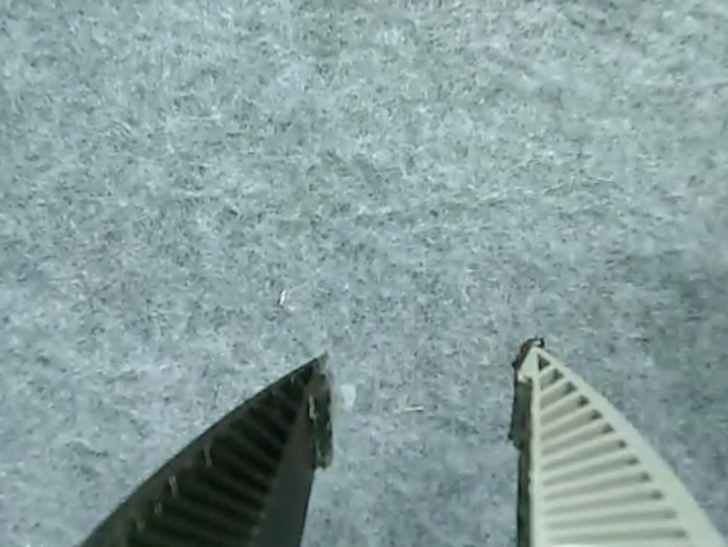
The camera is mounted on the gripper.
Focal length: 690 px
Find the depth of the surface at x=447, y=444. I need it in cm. 15.1 centimeters
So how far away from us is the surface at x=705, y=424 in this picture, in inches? 5.8 inches
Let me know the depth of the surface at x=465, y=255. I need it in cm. 15.0 centimeters
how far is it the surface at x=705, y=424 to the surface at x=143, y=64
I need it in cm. 14.5 centimeters
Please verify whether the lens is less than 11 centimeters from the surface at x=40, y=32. no
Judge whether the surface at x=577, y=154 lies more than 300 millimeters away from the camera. no
